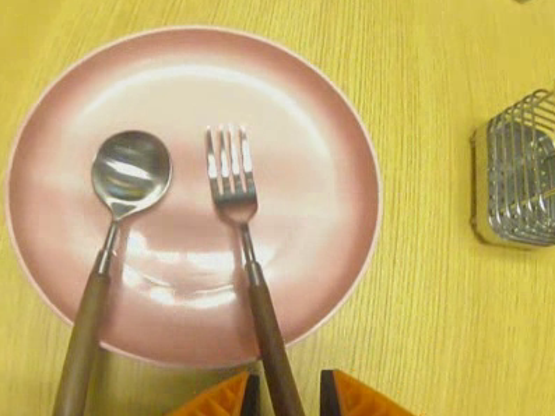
the spot at pixel (7, 321) vs the spot at pixel (488, 392), which is further away the spot at pixel (488, 392)
what depth is the spot at pixel (277, 198) at 10.5 inches
Depth-wise, which is further back, the spot at pixel (347, 367) or the spot at pixel (443, 141)? the spot at pixel (443, 141)
Which is nearest the camera out of the spot at pixel (48, 169) and the spot at pixel (378, 110)? the spot at pixel (48, 169)
What distance separates the spot at pixel (48, 169) from the spot at pixel (378, 110)? 8.8 inches
